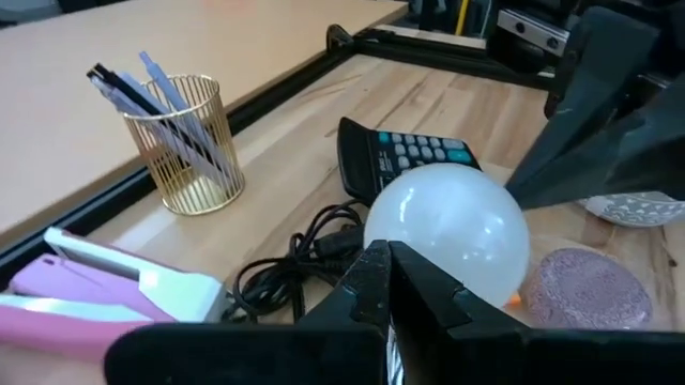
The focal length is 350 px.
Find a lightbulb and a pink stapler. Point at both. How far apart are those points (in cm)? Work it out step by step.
Lightbulb: at (443, 210), depth ≈ 12.3 cm
Pink stapler: at (91, 292), depth ≈ 21.7 cm
Offset in the image plane ≈ 20.4 cm
Depth offset = 21.7 − 12.3 = 9.4 cm
Total distance = √(offset in the image plane² + depth offset²) = √(20.4² + 9.4²) = 22.5 cm
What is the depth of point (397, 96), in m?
0.480
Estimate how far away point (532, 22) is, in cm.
17.0
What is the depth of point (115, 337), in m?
0.195
